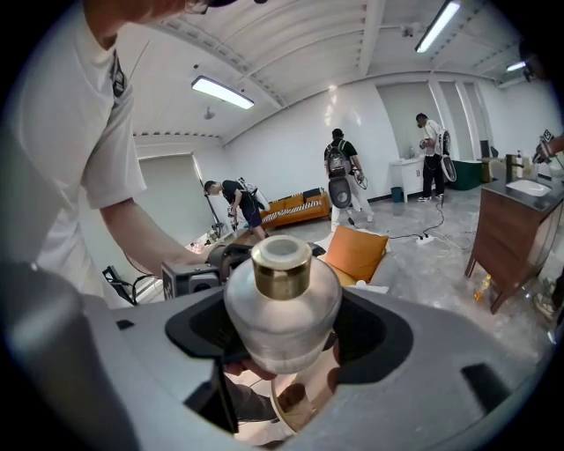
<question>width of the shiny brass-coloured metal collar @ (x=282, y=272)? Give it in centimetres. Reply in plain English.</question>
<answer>A gripper closing on the shiny brass-coloured metal collar @ (x=282, y=272) needs an opening of about 2.7 centimetres.</answer>
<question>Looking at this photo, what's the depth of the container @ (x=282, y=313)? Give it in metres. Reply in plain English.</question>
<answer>In camera coordinates, the container @ (x=282, y=313) has a depth of 0.059 metres.</answer>
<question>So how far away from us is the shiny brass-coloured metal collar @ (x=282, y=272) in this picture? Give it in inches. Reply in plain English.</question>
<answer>Looking through the camera, the shiny brass-coloured metal collar @ (x=282, y=272) is about 2.3 inches away.</answer>
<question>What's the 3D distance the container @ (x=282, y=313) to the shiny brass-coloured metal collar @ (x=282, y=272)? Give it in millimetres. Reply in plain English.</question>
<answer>The real-world distance between the container @ (x=282, y=313) and the shiny brass-coloured metal collar @ (x=282, y=272) is approximately 22 millimetres.</answer>
